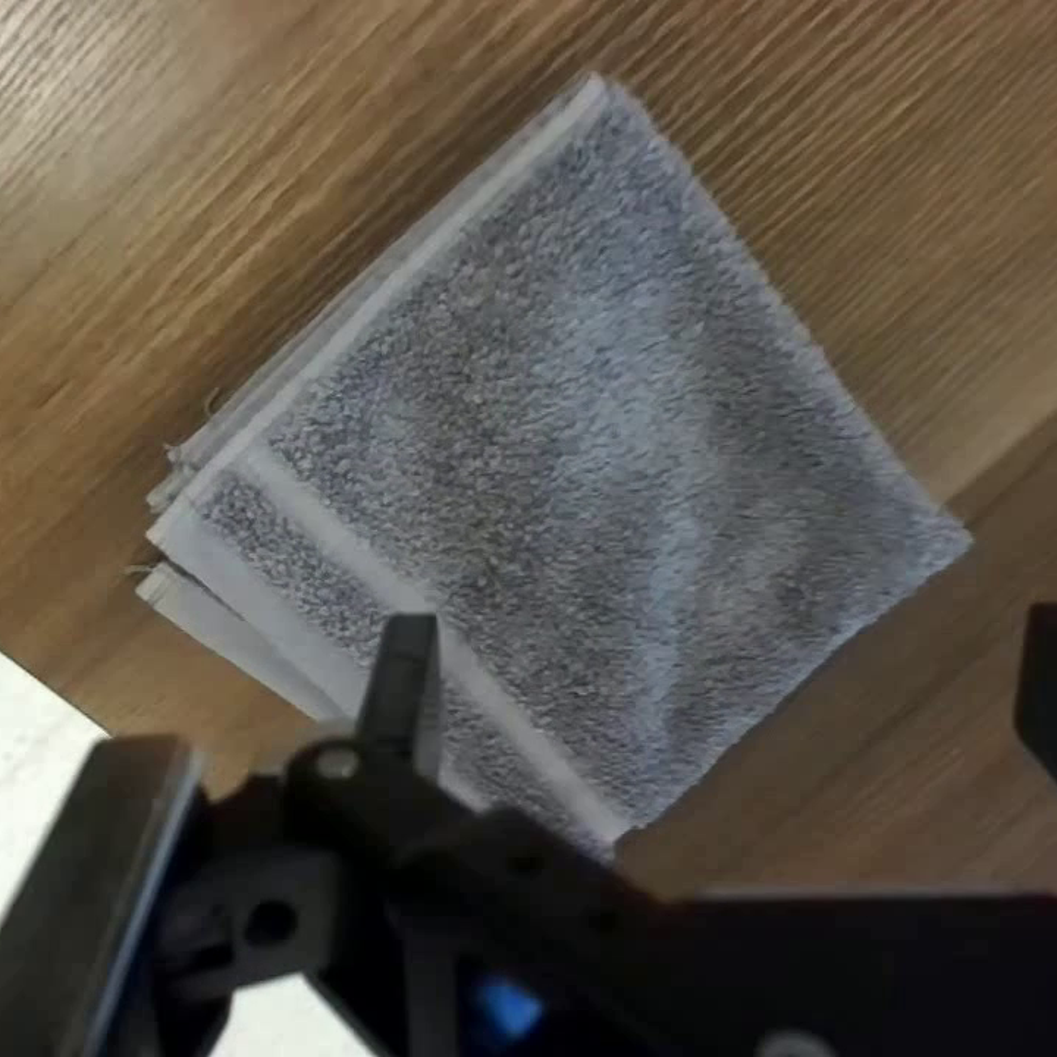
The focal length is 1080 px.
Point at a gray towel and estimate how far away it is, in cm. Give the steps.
Pixel: (549, 449)
Edge pixels: (360, 281), (747, 728)
Size in the image = √((747 - 360)² + (728 - 281)²) = 591 px
Actual size ≈ 16.8 cm
Distance from the camera = focal length · actual size / size in the image = 1080 · 16.8 / 591 = 30.7 cm
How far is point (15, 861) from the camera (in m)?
1.085
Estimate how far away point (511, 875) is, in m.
0.089
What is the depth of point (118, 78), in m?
0.263
